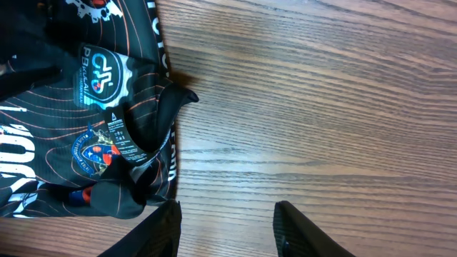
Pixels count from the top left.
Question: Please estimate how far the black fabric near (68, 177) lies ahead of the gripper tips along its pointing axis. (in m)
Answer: 0.089

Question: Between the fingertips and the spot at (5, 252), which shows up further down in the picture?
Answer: the spot at (5, 252)

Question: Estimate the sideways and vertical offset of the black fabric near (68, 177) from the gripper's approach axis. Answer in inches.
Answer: left by 5.3, down by 2.0

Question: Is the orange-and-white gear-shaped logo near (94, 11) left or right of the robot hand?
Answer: left

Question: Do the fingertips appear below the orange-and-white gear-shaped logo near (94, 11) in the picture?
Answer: yes

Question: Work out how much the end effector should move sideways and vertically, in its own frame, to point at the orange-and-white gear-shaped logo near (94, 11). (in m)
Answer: left by 0.090, up by 0.078

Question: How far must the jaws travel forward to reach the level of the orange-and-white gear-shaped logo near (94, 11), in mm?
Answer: 101

